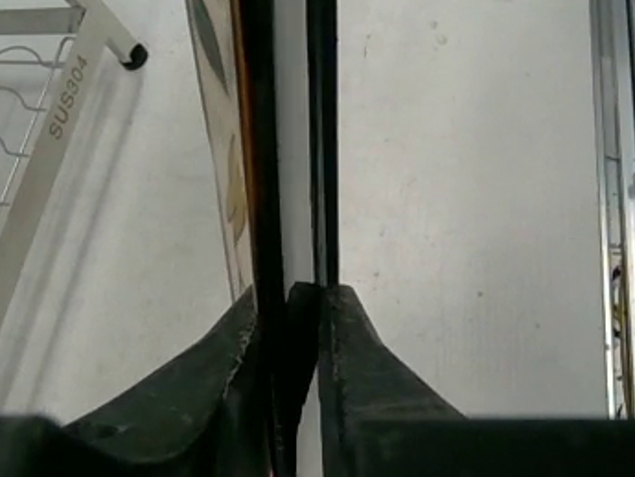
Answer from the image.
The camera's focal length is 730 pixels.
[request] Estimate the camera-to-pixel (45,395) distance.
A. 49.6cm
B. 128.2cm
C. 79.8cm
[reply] A. 49.6cm
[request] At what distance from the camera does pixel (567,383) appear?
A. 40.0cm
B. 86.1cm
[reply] A. 40.0cm
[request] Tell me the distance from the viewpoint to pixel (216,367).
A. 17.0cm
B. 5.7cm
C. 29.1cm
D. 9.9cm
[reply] D. 9.9cm
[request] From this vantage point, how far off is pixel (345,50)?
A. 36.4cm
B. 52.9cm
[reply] B. 52.9cm
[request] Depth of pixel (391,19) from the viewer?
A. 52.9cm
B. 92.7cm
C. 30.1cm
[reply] A. 52.9cm
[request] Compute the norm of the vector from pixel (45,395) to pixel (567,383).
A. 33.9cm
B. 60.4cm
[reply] A. 33.9cm
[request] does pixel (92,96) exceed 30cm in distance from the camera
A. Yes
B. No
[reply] A. Yes
